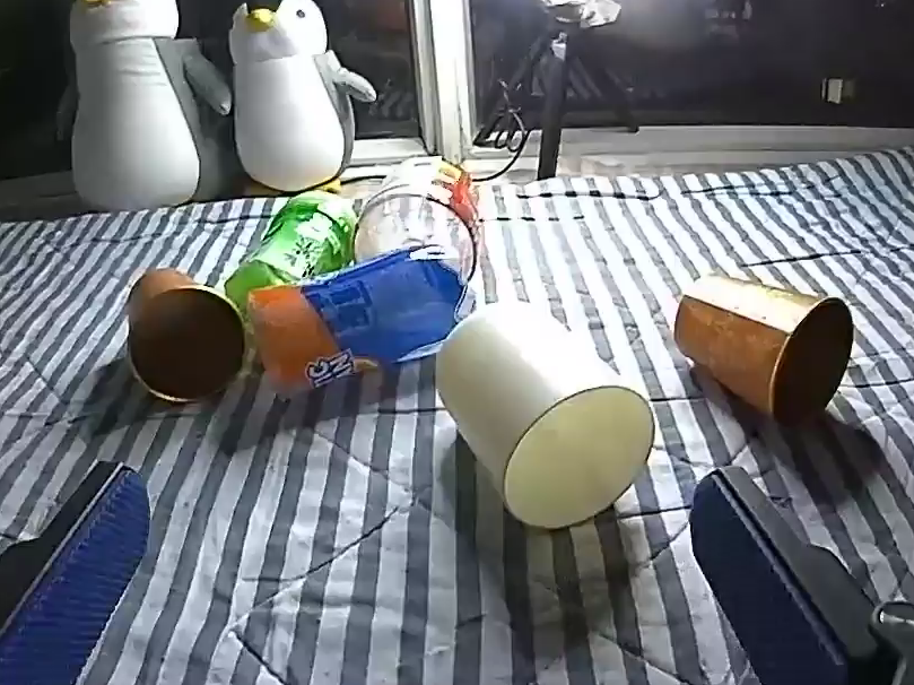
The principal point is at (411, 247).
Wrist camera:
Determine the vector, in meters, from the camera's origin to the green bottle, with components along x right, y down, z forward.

[-0.072, -0.022, 0.472]

